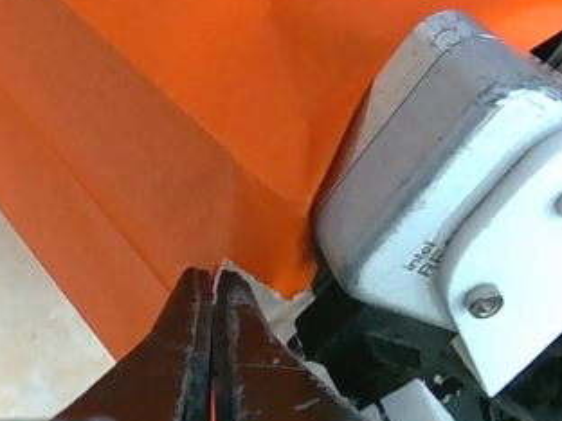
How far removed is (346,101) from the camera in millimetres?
138

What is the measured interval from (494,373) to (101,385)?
0.070 metres

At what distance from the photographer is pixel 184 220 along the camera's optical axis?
15.3cm

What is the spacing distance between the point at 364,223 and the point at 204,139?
0.117 feet

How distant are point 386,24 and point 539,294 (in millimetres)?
56

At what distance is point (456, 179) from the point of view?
10.8cm

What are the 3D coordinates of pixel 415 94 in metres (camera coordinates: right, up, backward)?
(0.020, 0.017, -0.117)

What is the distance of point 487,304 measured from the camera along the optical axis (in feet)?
0.394

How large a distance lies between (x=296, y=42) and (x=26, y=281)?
250 mm

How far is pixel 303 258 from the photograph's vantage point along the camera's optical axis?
131 mm

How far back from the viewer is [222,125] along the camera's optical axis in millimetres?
135

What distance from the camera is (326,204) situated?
4.90 inches

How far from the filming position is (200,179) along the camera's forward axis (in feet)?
0.464

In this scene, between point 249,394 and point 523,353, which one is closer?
point 249,394

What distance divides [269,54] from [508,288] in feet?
0.198

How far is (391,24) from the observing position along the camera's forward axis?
146 millimetres

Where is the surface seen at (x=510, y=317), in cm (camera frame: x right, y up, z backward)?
(3.5, -1.6, -12.4)

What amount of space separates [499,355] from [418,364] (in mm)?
13

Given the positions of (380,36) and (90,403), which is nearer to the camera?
(90,403)

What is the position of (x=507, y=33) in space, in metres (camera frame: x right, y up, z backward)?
(0.041, 0.032, -0.145)
